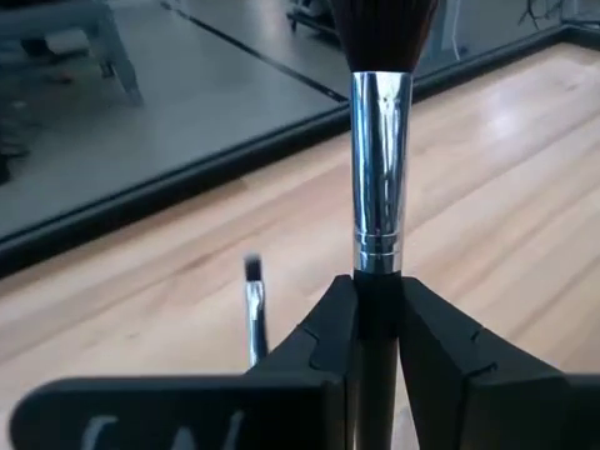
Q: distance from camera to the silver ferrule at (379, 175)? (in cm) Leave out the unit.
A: 8.6
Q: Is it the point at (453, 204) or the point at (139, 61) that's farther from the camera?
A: point at (139, 61)
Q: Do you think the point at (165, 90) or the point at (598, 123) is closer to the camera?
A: point at (598, 123)
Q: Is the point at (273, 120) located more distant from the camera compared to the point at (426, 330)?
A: Yes
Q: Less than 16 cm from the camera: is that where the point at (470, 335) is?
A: Yes
